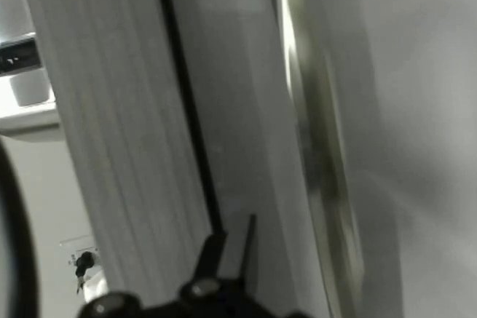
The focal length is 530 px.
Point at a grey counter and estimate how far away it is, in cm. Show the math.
Position in the image: (113, 98)
Edges: (59, 111), (177, 84)
Span in the image = √((177 − 59)² + (111 − 84)²) = 121 px
True span ≈ 3.6 cm
Distance = focal length × true span ÷ span in the image = 530 × 3.6 ÷ 121 = 15.8 cm
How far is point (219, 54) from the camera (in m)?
0.185
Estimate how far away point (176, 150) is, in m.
0.170
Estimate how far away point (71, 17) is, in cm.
15.8
